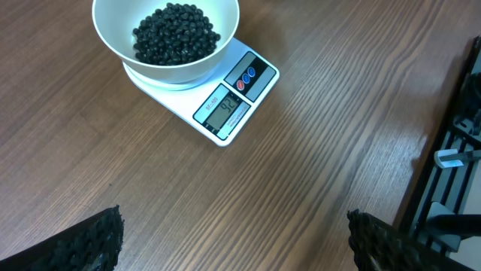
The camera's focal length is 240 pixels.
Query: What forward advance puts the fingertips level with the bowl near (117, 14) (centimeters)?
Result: 27.4
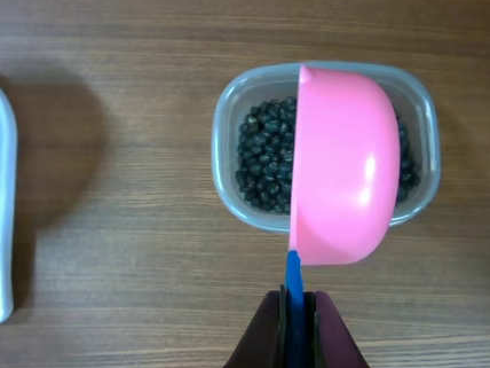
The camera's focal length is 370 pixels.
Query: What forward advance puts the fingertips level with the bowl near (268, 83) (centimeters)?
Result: 20.3
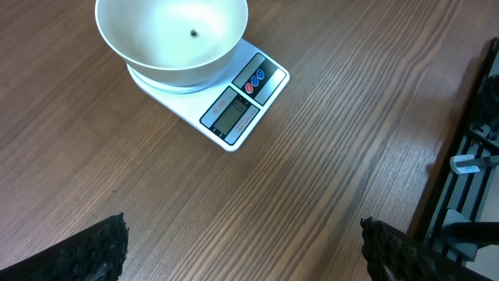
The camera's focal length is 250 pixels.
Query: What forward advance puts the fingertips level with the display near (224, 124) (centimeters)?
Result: 23.9
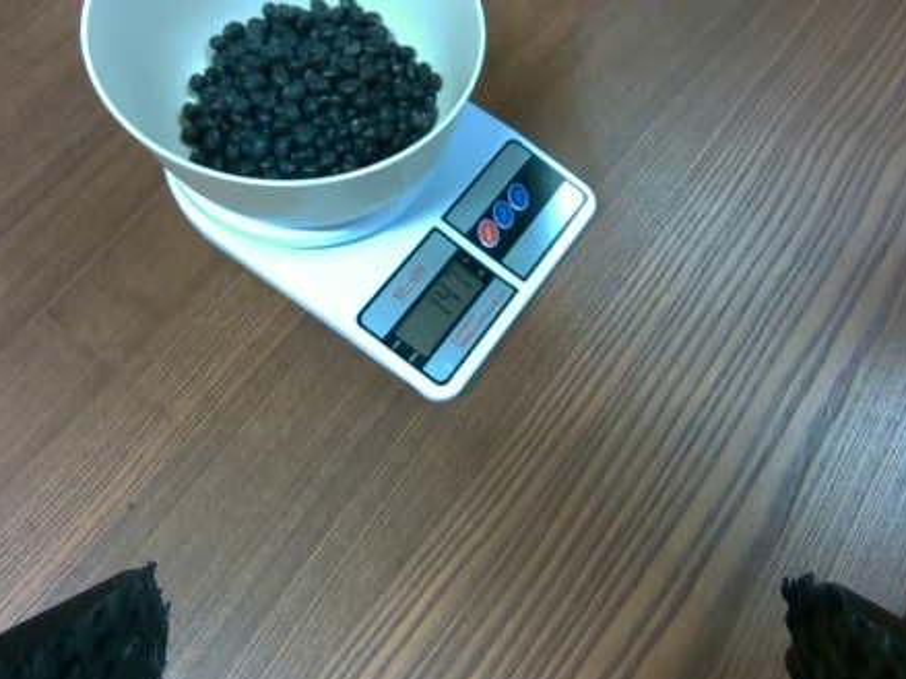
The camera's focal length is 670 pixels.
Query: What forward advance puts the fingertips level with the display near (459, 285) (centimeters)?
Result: 25.8
